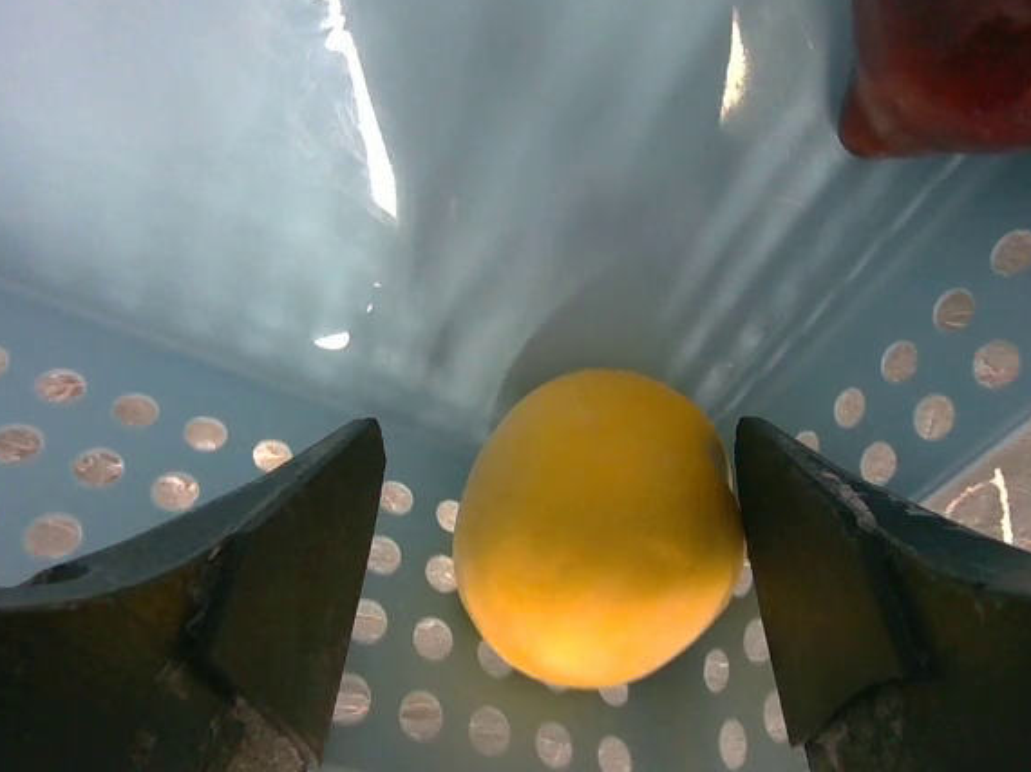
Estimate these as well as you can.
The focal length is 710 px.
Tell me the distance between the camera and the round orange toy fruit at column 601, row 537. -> roughly 12.4cm
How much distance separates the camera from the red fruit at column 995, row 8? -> roughly 8.8cm
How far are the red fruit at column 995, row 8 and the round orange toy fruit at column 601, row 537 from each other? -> roughly 9.8cm
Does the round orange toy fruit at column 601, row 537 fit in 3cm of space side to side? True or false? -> false
